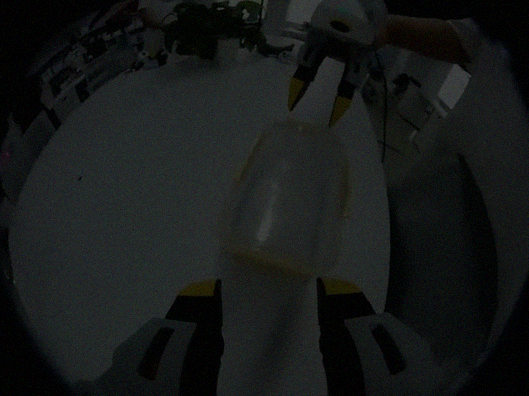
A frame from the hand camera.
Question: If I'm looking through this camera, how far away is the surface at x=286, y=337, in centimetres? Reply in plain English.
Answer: 15.3 cm, roughly.

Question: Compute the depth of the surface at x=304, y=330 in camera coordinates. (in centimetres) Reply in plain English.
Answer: That's 15.9 cm.

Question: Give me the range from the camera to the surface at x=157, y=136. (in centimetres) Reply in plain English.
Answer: About 27.0 cm.

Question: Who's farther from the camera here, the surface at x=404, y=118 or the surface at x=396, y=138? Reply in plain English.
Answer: The surface at x=404, y=118 is more distant.

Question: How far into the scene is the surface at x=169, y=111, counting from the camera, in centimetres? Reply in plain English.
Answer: I'd say 31.3 cm.

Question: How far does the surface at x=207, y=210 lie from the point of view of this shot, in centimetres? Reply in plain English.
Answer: 21.6 cm.

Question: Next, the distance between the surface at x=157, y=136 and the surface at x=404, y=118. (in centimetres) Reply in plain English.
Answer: About 393.1 cm.

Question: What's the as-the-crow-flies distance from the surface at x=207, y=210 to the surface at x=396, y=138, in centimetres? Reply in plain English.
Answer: approx 271.0 cm

